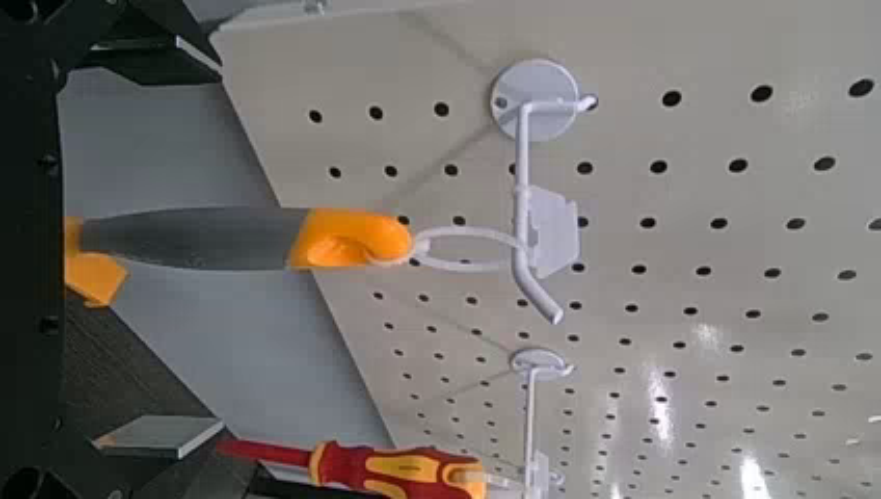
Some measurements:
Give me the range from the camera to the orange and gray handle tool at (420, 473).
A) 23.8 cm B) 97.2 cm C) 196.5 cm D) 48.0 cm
A) 23.8 cm
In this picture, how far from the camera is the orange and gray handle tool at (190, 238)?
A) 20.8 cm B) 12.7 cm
B) 12.7 cm
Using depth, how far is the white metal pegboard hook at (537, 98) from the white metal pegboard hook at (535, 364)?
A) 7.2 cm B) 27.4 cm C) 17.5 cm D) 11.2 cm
C) 17.5 cm
